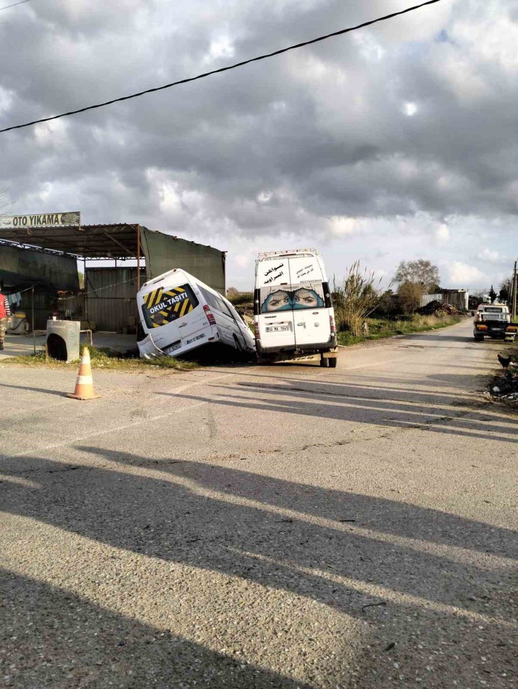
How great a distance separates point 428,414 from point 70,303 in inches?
922

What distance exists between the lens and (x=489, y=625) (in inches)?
105

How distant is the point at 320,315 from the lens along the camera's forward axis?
13.7m

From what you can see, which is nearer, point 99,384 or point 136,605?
point 136,605

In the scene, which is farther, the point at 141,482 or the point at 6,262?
the point at 6,262

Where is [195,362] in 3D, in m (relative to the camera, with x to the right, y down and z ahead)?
(-1.87, 0.52, 15.53)

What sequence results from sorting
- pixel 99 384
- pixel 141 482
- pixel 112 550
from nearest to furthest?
1. pixel 112 550
2. pixel 141 482
3. pixel 99 384

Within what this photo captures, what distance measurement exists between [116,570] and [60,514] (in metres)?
1.08

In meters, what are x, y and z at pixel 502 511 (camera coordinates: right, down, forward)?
(1.97, 1.35, 4.24)

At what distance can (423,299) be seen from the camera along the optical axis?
7262 cm

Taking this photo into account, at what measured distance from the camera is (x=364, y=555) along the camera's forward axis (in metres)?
3.39

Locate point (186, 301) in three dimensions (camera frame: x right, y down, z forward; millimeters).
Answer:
(-2022, -1191, 14508)

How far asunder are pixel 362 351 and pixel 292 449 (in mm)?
16412

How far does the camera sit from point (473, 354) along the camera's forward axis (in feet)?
68.6

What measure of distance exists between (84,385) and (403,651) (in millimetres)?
7616

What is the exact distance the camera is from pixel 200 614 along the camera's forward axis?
2.70 meters

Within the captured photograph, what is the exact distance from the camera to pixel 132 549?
3.42 m

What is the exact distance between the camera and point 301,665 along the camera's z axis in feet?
7.68

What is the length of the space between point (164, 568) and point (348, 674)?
1.31 m

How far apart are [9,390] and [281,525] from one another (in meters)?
7.61

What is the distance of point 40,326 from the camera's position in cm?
2731

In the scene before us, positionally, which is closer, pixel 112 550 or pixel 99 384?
pixel 112 550

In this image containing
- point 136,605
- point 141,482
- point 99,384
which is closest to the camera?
point 136,605
